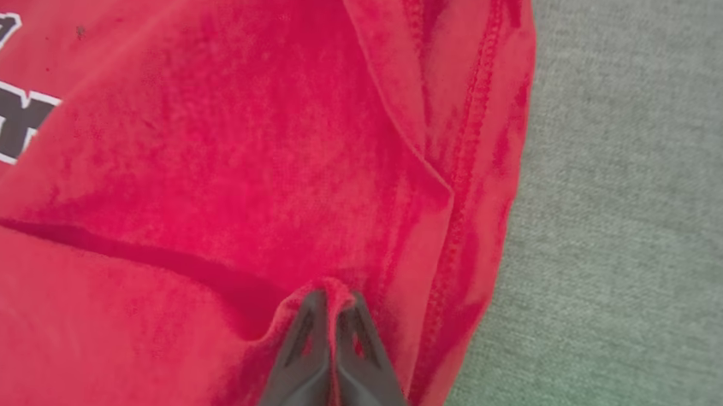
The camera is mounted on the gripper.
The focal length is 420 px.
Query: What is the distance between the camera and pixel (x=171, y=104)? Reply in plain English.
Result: Pixel (x=171, y=104) sits 11.0cm from the camera.
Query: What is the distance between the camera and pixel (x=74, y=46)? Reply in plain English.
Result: Pixel (x=74, y=46) sits 14.4cm from the camera.
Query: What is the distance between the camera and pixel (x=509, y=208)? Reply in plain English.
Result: Pixel (x=509, y=208) sits 11.1cm from the camera.
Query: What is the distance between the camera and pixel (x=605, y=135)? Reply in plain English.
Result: Pixel (x=605, y=135) sits 11.8cm from the camera.
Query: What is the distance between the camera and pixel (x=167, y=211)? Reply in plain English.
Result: Pixel (x=167, y=211) sits 11.9cm from the camera.
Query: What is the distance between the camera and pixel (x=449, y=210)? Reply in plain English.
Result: Pixel (x=449, y=210) sits 10.7cm from the camera.
